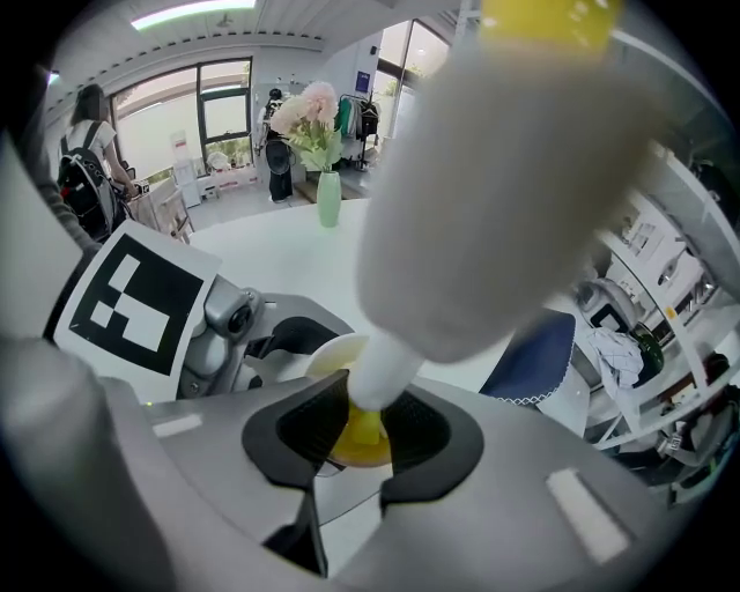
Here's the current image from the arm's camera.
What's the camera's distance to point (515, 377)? approximately 20.9 centimetres
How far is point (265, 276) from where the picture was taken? approximately 27.0 centimetres
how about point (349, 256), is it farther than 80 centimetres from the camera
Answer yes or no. no
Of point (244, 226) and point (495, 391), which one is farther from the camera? point (244, 226)
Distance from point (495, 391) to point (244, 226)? approximately 61.5 centimetres
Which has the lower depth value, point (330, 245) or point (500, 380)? point (500, 380)
